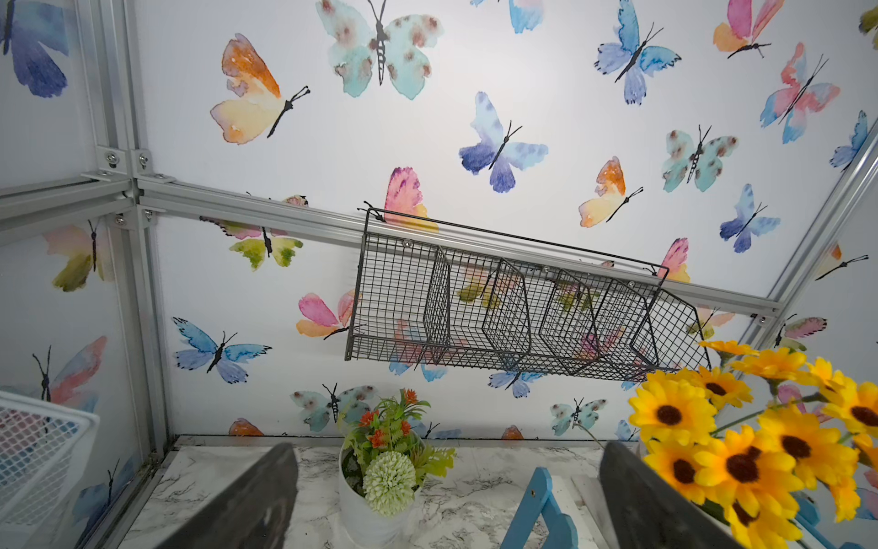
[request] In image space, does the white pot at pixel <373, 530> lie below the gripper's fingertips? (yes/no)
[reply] Yes
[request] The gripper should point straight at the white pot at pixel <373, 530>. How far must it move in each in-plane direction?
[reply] Left: 9.4 cm, down: 38.2 cm
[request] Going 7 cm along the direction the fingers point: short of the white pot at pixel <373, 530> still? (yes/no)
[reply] Yes
